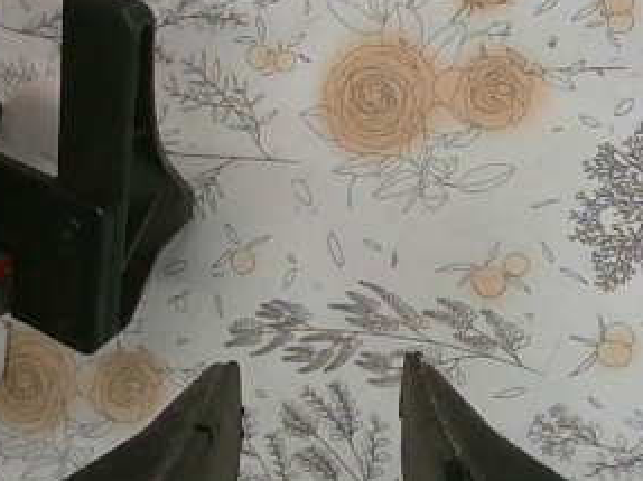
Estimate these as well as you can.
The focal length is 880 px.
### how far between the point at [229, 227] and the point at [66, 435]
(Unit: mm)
Just about 102 millimetres.

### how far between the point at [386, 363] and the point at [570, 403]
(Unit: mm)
Just about 64 millimetres.

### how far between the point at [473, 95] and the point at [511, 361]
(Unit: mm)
Just about 94 millimetres.

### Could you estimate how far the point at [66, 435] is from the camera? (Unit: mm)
Roughly 333 millimetres.

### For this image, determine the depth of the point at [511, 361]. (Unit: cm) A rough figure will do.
Somewhere near 30 centimetres.

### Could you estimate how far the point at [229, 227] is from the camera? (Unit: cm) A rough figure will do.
Around 33 centimetres.

